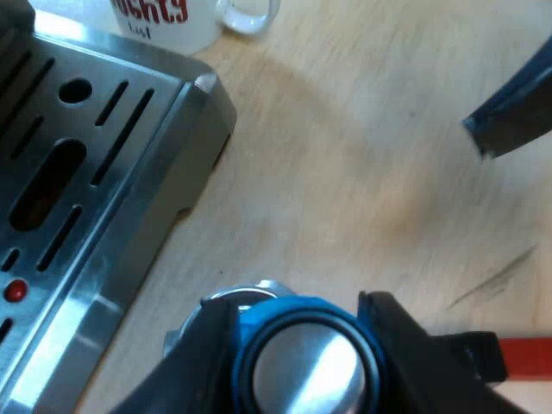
1. Depth of the blue tamper seen at (304, 371) from the viewer in mm?
~83 mm
2. Please tell me the depth of point (142, 224) as seen from the camera. In mm, please.
~265 mm
3. Quick one: depth of point (144, 41) in mm?
~362 mm
4. I want to know how far the blue tamper seen at (304, 371) is from point (236, 159). In mm, please.
~266 mm
5. Is it the case that point (236, 159) is closer to the camera than point (59, 360)? True or false?
False
6. Judging from the image, how far is point (387, 49) from point (142, 224) in mm?
~226 mm
